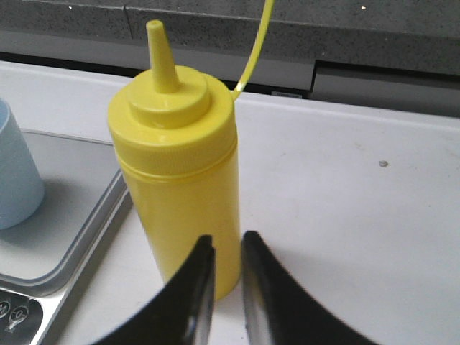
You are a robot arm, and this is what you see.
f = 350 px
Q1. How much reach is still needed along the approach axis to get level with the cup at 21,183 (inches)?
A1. 5.4

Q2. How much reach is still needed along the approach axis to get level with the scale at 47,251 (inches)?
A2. 4.9

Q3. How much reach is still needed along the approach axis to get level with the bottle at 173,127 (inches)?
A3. 2.0

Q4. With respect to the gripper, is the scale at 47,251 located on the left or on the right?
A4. left

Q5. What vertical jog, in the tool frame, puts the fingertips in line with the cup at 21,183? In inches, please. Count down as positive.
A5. 1.3

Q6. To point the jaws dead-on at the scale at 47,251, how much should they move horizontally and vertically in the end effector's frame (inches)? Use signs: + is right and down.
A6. -5.4, 3.2

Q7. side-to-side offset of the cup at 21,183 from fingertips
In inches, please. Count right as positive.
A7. -6.0

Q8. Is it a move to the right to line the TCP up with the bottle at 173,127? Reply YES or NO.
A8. NO

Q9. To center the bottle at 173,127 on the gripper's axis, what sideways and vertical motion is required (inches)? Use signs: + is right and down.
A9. -1.1, -1.3

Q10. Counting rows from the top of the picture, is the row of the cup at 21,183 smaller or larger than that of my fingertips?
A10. smaller

